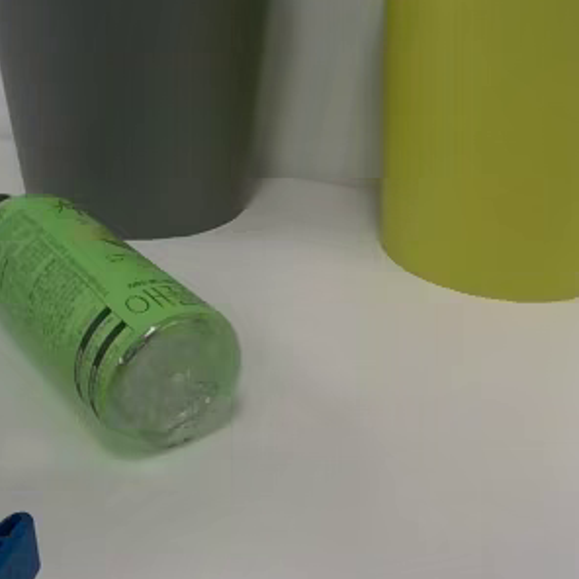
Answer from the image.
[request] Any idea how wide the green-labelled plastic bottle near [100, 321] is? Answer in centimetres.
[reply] 6.8 cm.
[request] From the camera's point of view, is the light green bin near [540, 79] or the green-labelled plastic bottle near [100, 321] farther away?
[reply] The light green bin.
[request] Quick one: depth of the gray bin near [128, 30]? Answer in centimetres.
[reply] 44.0 cm.
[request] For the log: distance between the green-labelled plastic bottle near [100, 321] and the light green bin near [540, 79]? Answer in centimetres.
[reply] 25.7 cm.
